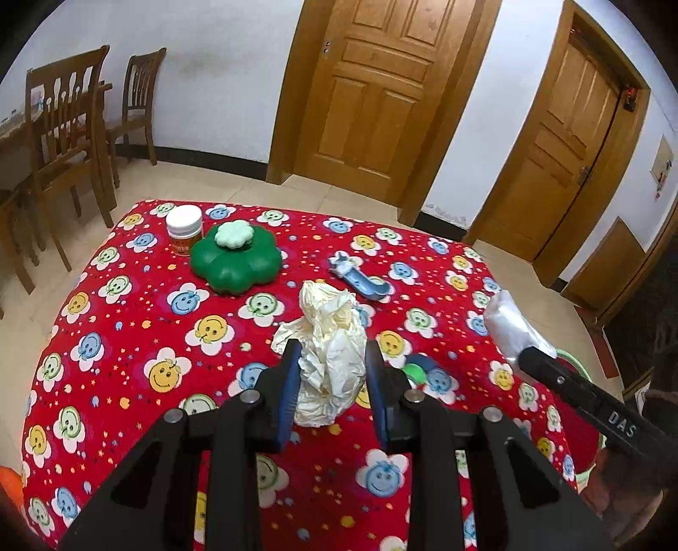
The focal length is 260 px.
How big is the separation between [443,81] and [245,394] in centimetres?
168.9

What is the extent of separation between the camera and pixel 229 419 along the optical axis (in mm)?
62

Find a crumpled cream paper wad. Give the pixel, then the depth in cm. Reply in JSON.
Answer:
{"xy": [328, 339], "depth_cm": 11.1}

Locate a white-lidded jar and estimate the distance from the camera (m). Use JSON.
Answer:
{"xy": [184, 229], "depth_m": 0.226}

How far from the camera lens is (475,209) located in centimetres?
140.4

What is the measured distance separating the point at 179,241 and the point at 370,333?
213 millimetres

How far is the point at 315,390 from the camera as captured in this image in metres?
0.106

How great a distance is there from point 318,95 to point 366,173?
0.611 meters

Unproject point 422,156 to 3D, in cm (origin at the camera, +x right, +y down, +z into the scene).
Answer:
(51.5, -73.8, 137.3)

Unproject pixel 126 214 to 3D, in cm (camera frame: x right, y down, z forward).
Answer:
(-29.4, -9.2, 27.0)

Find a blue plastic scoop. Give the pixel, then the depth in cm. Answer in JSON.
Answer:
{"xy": [360, 281], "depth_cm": 26.6}

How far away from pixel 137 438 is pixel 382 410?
0.173 metres

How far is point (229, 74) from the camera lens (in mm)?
1085

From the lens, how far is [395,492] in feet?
0.444

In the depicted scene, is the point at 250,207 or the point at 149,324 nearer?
the point at 149,324

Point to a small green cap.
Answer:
[413, 371]

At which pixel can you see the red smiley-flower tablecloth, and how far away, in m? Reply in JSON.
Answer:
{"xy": [140, 339], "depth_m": 0.169}

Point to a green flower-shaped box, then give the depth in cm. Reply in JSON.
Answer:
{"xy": [235, 261], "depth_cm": 23.0}

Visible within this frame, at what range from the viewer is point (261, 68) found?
1.058 m

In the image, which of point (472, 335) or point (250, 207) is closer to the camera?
point (472, 335)

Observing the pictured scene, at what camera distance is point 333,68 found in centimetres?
117.6

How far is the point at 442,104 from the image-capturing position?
114.3 centimetres

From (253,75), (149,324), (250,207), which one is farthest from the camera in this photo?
(253,75)
